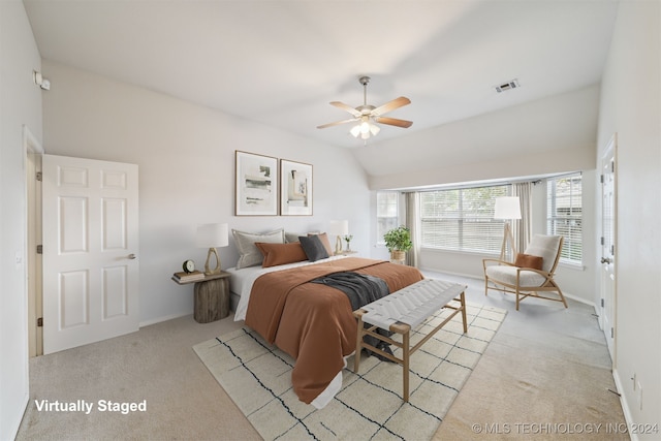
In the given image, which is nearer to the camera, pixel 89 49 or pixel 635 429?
pixel 635 429

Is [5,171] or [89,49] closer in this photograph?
[5,171]

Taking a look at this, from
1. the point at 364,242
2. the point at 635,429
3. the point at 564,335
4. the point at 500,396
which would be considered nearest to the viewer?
the point at 635,429

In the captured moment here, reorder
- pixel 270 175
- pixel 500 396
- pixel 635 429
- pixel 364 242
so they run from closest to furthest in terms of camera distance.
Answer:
pixel 635 429 < pixel 500 396 < pixel 270 175 < pixel 364 242

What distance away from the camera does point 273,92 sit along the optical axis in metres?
3.23

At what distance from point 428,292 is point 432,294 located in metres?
0.06

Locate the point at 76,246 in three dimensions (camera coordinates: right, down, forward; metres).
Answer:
(-2.69, 0.27, 2.68)

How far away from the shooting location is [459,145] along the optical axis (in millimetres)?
4602

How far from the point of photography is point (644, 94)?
1.46m

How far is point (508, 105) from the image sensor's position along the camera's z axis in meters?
3.63

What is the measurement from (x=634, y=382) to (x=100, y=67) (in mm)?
5251

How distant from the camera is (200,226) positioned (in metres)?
3.24

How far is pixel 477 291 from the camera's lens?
4.54 metres

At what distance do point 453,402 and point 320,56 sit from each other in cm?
320

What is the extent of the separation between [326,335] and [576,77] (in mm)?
3926

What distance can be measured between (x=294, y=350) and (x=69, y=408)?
64.7 inches

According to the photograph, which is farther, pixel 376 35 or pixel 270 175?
pixel 270 175

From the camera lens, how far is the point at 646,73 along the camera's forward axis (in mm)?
1442

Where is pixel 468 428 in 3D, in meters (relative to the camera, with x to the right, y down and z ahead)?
(0.91, 1.37, 1.67)

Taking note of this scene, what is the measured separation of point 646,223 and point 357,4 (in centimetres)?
230

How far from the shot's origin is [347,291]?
2.45 meters

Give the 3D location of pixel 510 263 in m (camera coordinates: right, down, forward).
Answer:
(2.93, 0.71, 4.11)

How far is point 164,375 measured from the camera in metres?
2.20
